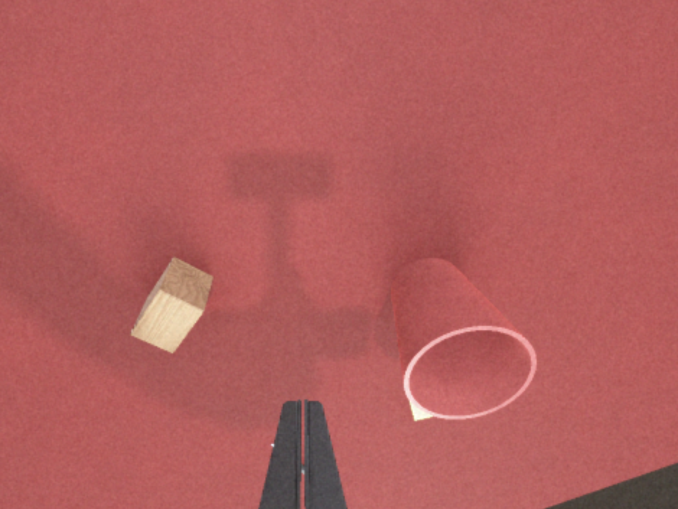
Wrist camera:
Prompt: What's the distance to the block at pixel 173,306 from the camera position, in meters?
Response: 0.270 m.

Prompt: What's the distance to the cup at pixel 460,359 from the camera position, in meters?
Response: 0.313 m.

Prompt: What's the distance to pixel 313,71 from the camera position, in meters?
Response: 0.239 m.

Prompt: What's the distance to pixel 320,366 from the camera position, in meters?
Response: 0.374 m.

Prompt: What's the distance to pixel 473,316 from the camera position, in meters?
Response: 0.251 m.

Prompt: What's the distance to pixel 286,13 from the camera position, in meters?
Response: 0.220 m.

